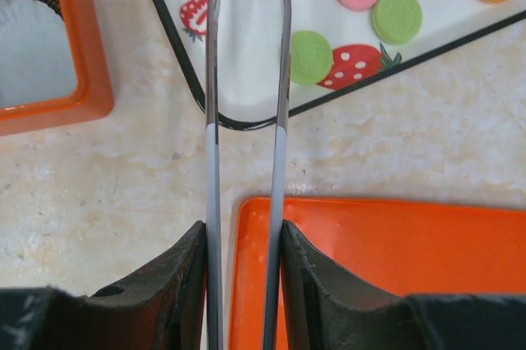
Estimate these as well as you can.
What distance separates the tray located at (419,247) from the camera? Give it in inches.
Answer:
11.7 inches.
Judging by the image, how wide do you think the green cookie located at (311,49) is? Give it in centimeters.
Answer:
3.6 centimeters.
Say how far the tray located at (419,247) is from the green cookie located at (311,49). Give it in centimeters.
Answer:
20.2 centimeters.
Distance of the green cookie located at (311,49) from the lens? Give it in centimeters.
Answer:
27.2 centimeters.
